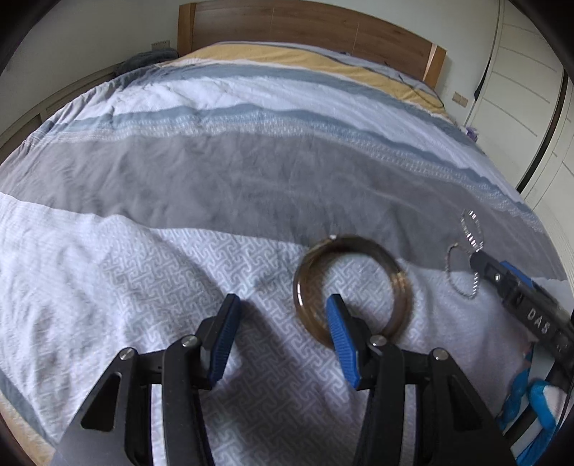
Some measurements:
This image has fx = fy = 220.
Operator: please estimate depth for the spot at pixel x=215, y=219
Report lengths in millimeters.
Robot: 144 millimeters
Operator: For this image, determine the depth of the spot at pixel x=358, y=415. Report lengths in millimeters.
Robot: 81 millimeters
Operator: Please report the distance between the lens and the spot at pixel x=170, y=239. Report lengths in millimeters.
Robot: 129 millimeters
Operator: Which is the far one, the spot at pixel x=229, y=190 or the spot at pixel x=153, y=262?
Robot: the spot at pixel x=229, y=190
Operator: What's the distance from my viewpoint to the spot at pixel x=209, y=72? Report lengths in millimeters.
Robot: 548 millimeters
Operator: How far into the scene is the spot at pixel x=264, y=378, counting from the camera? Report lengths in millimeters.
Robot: 90 millimeters
